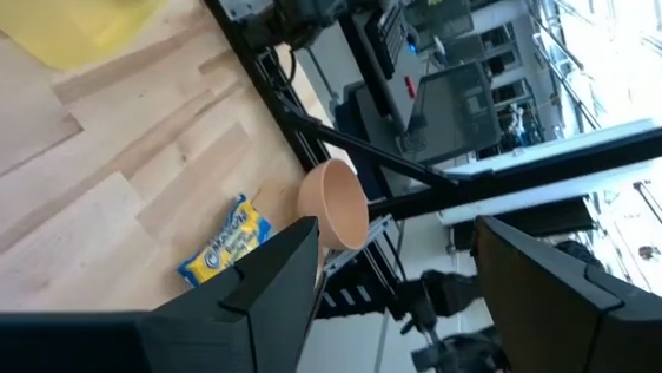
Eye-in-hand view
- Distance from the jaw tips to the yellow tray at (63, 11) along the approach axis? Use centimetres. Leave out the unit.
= 28.2
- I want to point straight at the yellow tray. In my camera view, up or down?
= up
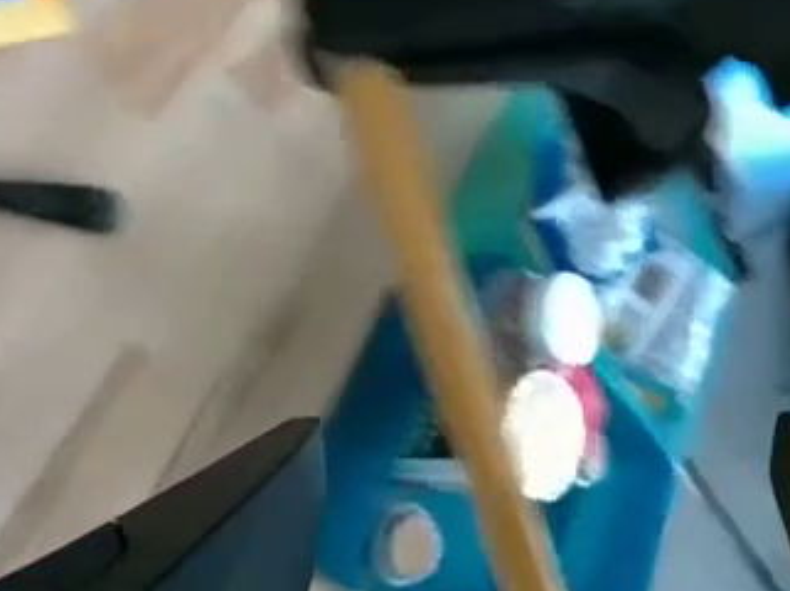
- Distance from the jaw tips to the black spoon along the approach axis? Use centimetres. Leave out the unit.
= 20.7
